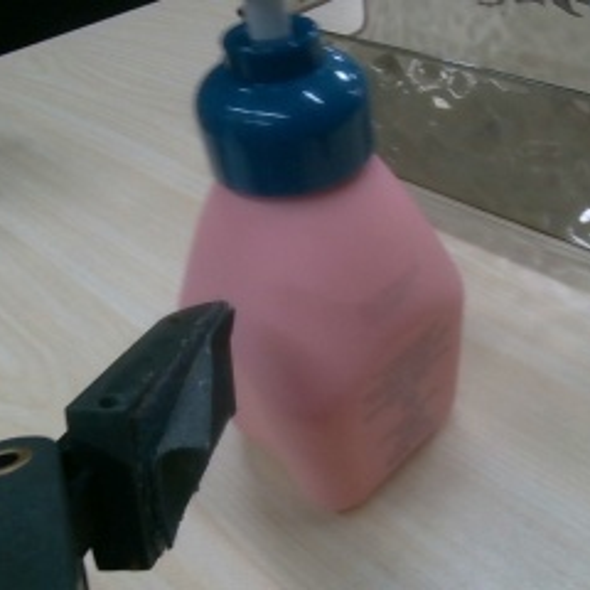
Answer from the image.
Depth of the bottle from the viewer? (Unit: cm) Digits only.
11.8

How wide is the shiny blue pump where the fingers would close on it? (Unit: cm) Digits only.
3.5

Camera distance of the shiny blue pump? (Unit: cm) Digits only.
10.3

